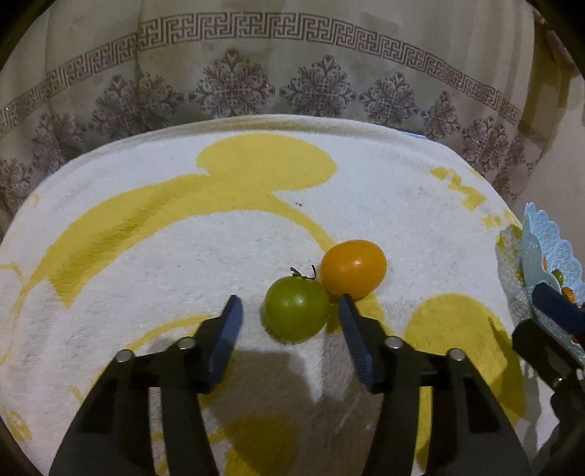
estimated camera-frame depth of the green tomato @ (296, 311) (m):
0.104
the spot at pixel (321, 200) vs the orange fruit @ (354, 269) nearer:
orange fruit @ (354, 269)
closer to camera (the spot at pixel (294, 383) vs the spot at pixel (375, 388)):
spot at pixel (375, 388)
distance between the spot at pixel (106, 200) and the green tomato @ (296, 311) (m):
0.203
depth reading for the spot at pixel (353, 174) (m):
0.227
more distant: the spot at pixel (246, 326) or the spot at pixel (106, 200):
spot at pixel (106, 200)
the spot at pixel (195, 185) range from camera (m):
0.187
